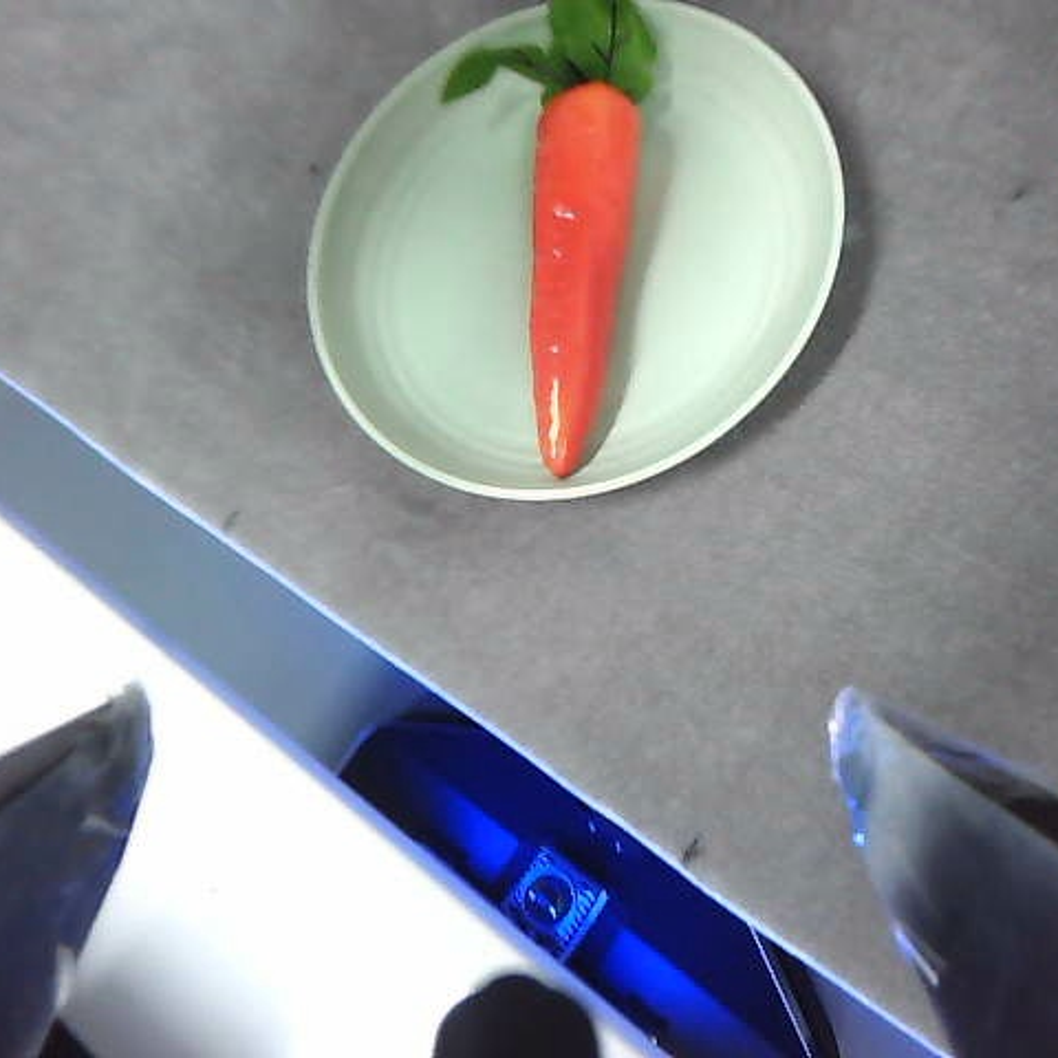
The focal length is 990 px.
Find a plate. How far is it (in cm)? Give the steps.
Position in the image: (748, 289)
Endpoints: (309, 265), (840, 239)
Apparent size = sqrt((840 - 309)^2 + (265 - 239)^2) = 532 px
Physical size: about 19.8 cm
Depth = focal length * physical size / apparent size = 990 * 19.8 / 532 = 36.8 cm
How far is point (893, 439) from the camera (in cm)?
33.5
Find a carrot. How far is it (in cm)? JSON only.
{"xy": [574, 241], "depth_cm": 34.5}
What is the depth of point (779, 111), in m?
0.358
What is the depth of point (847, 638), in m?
0.324
